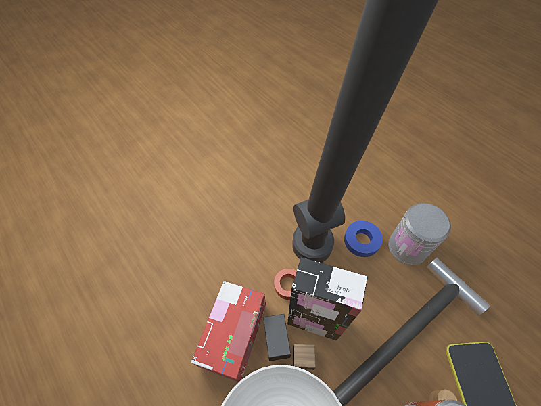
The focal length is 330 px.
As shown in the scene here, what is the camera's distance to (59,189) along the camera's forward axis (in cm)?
73.6

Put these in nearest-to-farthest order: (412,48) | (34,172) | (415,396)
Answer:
1. (412,48)
2. (415,396)
3. (34,172)

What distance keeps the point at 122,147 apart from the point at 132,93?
19.2 centimetres

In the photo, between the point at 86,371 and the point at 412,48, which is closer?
the point at 412,48

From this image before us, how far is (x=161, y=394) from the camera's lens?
20.59 inches

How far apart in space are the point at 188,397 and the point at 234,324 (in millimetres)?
139

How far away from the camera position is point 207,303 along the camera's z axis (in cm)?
59.7

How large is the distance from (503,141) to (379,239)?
43.3 cm

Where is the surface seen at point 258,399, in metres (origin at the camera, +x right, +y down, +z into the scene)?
(-0.018, 0.298, 0.505)

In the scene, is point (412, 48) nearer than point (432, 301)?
Yes

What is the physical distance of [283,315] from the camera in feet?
1.777

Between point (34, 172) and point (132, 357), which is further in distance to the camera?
point (34, 172)

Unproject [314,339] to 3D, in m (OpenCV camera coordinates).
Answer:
(0.074, 0.230, 0.562)

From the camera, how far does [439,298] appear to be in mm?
571

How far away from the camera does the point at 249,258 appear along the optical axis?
0.641 meters

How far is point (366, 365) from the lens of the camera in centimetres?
51.9

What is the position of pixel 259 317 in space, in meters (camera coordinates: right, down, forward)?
(-0.018, 0.186, 0.544)

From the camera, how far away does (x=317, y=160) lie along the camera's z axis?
0.767 metres

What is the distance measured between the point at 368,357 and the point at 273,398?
0.163 meters

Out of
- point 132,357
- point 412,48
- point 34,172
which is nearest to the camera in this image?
point 412,48

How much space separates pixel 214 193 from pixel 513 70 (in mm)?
894

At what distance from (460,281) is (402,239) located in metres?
0.126

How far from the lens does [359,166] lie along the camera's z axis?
75.5 centimetres
